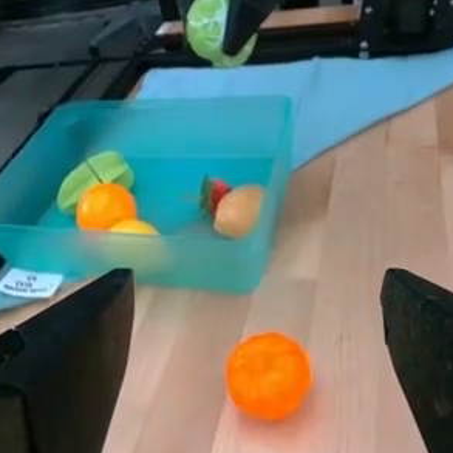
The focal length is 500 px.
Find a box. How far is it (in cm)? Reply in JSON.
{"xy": [184, 141], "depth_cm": 51.7}
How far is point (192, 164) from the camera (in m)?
0.516
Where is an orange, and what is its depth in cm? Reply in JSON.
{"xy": [266, 373], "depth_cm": 28.6}
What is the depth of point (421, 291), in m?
0.094
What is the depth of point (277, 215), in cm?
42.1
